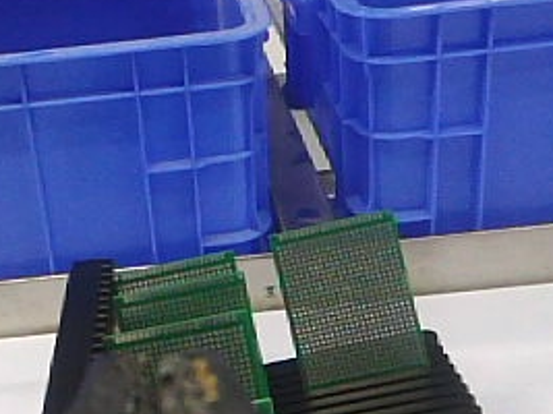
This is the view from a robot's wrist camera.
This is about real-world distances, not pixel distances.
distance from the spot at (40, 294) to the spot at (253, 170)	15.1 cm
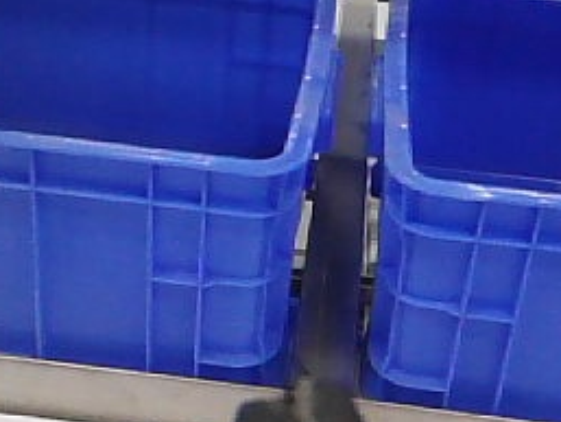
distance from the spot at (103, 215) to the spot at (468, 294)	20.0 cm
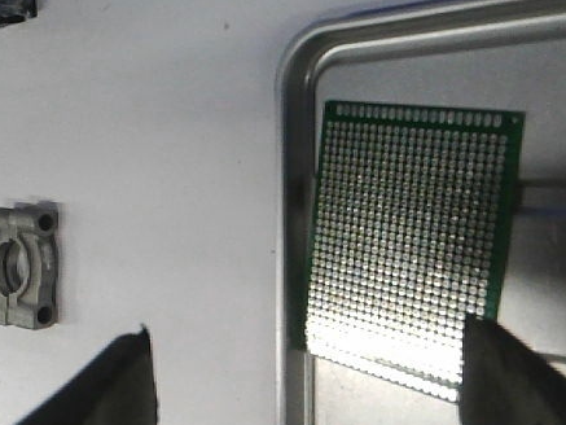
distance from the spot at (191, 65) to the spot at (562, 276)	14.5 cm
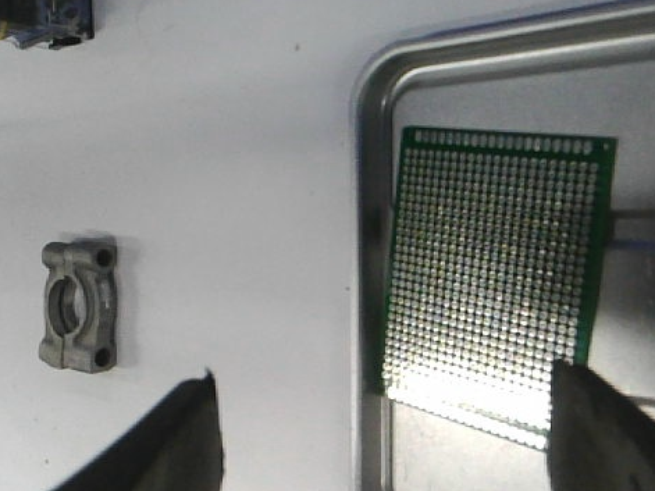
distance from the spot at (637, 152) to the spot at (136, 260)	19.6 cm
